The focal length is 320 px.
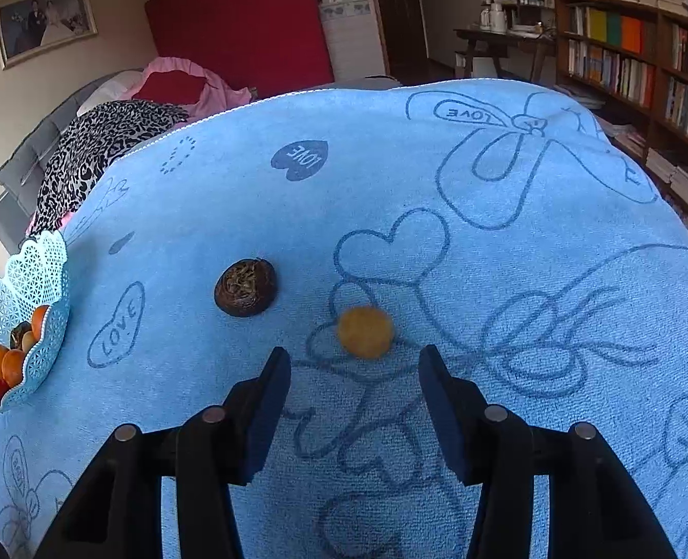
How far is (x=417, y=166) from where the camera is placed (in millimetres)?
252

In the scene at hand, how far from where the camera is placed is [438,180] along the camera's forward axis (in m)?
0.232

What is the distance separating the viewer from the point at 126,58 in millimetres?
1872

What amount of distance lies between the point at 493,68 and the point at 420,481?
3.289m

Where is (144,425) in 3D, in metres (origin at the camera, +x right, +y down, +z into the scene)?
(-0.121, 0.088, 0.148)

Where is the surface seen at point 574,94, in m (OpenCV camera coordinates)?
(1.297, -1.049, 1.195)

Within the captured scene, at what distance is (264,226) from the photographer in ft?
0.787

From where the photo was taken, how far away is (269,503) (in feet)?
0.373

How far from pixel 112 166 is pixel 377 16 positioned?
3.507m

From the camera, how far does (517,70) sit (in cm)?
203.4

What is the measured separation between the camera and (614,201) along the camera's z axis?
18.4 cm

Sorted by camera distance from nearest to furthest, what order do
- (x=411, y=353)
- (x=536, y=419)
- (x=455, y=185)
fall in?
(x=536, y=419)
(x=411, y=353)
(x=455, y=185)

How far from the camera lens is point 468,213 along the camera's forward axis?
202 millimetres

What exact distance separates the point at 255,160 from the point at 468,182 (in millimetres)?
225

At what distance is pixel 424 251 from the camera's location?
0.189 meters

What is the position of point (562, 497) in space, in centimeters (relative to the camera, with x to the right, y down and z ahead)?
(4.8, 5.0, 4.5)

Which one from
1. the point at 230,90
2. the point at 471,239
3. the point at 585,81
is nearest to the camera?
the point at 471,239

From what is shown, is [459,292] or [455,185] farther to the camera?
[455,185]

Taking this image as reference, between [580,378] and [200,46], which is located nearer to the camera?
[580,378]

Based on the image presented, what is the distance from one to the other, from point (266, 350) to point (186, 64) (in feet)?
8.000

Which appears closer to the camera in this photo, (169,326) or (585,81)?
(169,326)

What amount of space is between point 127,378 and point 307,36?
3.432 m
